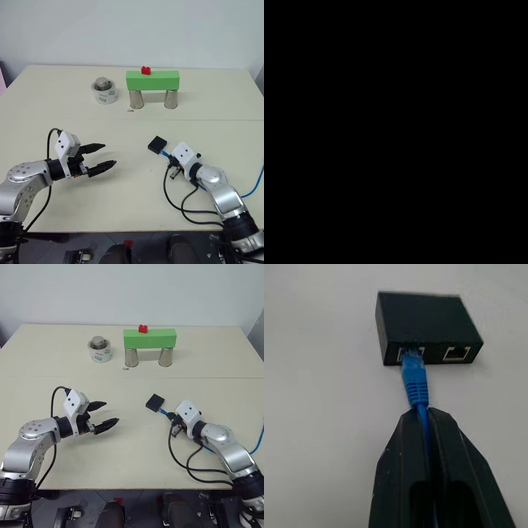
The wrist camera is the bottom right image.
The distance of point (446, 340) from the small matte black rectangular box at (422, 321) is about 19 mm.
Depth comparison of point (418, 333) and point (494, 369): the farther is point (494, 369).
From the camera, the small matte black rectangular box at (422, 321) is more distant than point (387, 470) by 66 mm.
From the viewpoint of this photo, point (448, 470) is 59 mm away.
